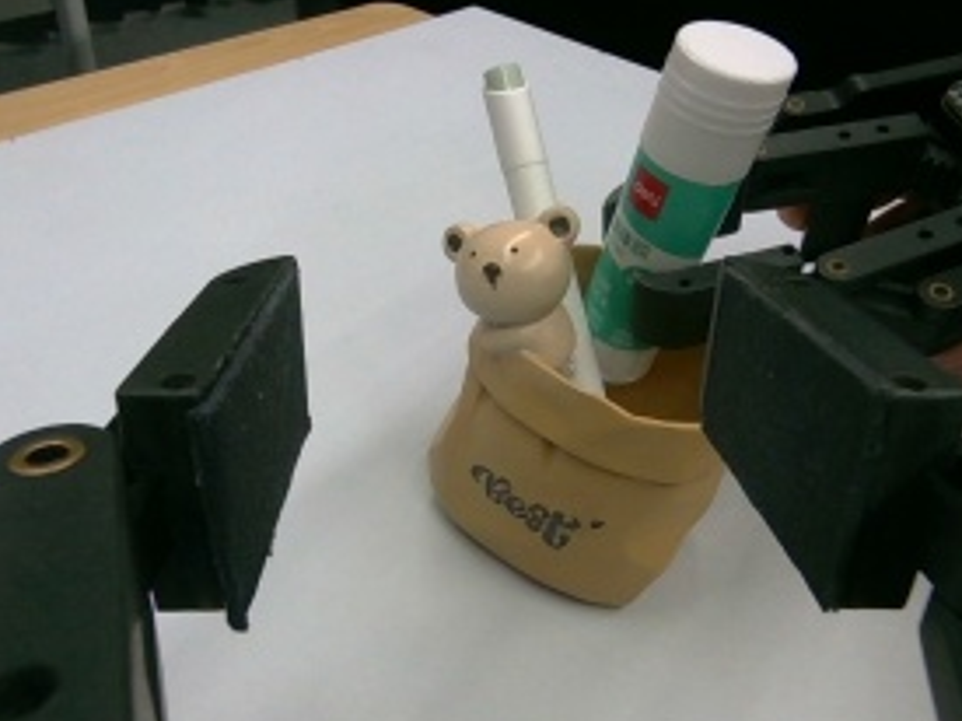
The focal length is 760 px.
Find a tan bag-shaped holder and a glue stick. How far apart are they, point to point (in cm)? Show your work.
Tan bag-shaped holder: at (575, 477), depth ~ 18.9 cm
Glue stick: at (729, 68), depth ~ 15.5 cm
Gap across the image ~ 9.3 cm
Depth gap = 18.9 - 15.5 = 3.4 cm
Distance = sqrt(gap across the image**2 + depth gap**2) = sqrt(9.3**2 + 3.4**2) = 9.9 cm
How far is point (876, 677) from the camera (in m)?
0.211
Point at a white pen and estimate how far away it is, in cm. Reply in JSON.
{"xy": [508, 96], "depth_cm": 20.0}
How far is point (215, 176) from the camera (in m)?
0.386
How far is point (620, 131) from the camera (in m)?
0.475
